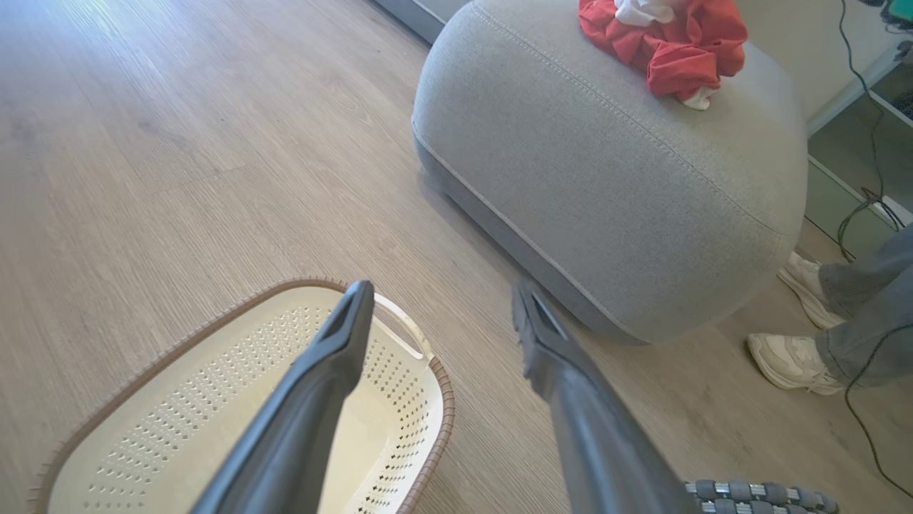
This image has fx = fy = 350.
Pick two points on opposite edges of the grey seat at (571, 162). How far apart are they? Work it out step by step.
Actual size ≈ 57.5 cm
Endpoints: (413, 124), (801, 218)
Size in pixels = √((801 − 413)² + (218 − 124)²) = 399 px
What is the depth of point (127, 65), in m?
0.665
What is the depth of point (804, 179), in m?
0.469
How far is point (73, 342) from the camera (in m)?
0.399
